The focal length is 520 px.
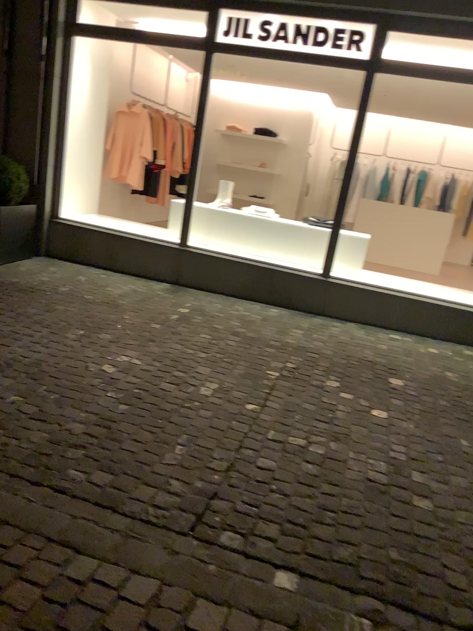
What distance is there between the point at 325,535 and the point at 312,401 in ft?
4.02

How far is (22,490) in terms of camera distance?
2.06 meters

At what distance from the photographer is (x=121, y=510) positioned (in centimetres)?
204

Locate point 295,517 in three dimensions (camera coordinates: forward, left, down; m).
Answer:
(2.16, -0.25, 0.87)

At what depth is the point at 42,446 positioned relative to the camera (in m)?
2.36

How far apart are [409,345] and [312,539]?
2.95m

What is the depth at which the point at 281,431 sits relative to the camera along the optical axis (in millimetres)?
2834

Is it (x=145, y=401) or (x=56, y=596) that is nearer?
(x=56, y=596)

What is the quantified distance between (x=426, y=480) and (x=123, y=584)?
61.5 inches

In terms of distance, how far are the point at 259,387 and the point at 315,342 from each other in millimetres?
1145

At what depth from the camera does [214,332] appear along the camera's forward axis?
13.7 ft

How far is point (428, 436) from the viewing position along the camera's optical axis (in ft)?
9.86

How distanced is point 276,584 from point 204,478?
629 mm

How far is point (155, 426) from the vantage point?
2.67m

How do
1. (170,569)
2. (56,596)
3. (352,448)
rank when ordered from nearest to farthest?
(56,596)
(170,569)
(352,448)

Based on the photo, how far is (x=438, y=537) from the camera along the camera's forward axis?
2.16 meters

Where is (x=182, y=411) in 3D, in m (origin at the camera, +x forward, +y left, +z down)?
(2.87, 0.29, 0.57)

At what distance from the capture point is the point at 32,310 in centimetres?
405

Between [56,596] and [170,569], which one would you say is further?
[170,569]

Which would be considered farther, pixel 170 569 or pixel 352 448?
pixel 352 448

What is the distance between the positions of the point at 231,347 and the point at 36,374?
1446mm

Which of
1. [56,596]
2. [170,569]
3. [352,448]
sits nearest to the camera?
[56,596]

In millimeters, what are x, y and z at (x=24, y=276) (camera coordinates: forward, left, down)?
(4949, 2008, -309)
